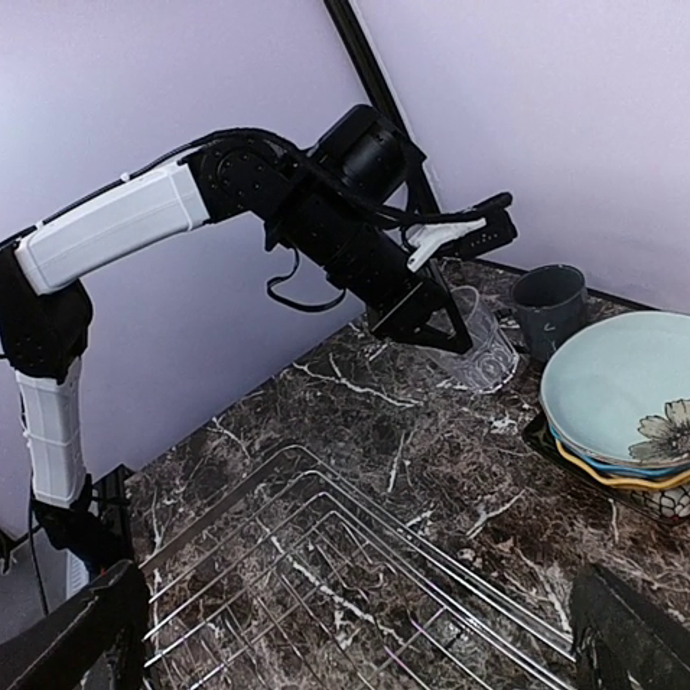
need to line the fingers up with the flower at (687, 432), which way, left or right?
right
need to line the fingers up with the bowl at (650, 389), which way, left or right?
right
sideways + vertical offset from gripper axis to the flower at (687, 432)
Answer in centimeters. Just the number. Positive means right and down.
26.7, 12.1
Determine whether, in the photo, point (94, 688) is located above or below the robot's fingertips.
below
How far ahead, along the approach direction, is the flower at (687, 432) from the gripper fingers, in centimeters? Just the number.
21.5
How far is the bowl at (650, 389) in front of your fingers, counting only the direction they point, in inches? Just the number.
10.9
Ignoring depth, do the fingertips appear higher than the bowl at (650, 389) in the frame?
no
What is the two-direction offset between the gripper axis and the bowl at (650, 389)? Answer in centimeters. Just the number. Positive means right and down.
26.1, 11.6
